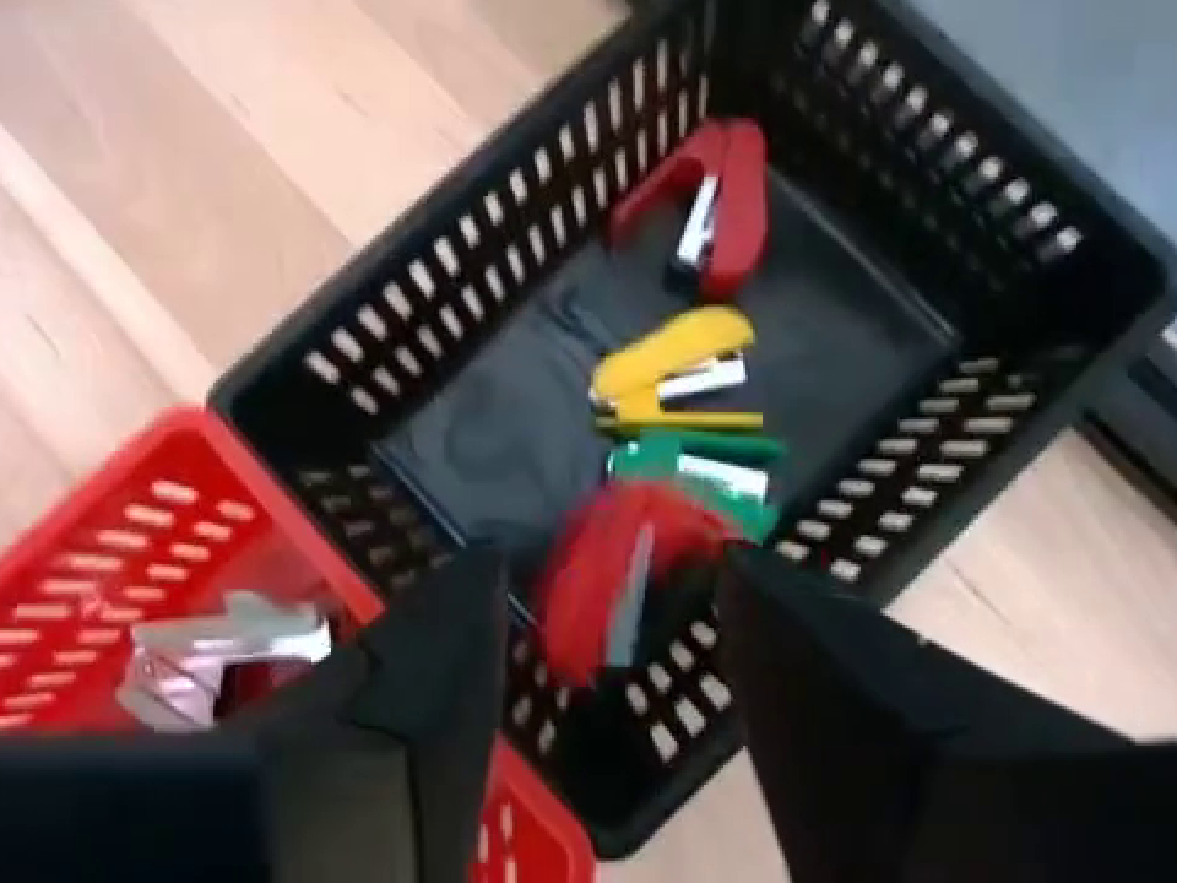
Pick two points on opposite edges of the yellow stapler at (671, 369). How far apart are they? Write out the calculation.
True span ≈ 3.6 cm
Edges: (594, 371), (743, 368)
Span in the image = √((743 − 594)² + (371 − 368)²) = 149 px
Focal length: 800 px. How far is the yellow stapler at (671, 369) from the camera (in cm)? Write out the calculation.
Depth = focal length × true span / span in the image = 800 × 3.6 / 149 = 19.3 cm
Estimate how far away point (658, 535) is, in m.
0.178
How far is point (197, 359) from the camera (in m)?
0.205
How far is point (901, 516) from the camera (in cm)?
15.5
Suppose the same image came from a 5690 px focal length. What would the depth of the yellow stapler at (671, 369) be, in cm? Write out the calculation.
Depth = focal length × true span / span in the image = 5690 × 3.6 / 149 = 137.5 cm
